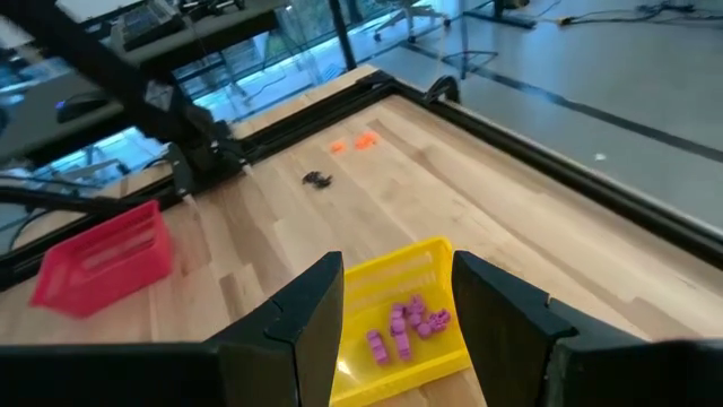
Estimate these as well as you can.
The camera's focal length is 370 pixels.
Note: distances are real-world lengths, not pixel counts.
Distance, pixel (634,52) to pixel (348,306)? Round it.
2.7 m
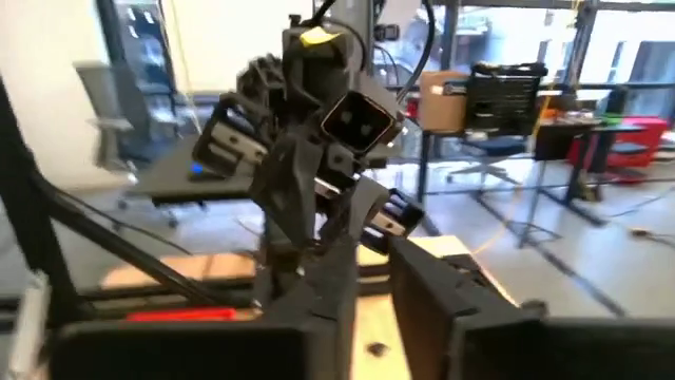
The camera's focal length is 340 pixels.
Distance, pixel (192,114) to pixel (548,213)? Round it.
3.2 m
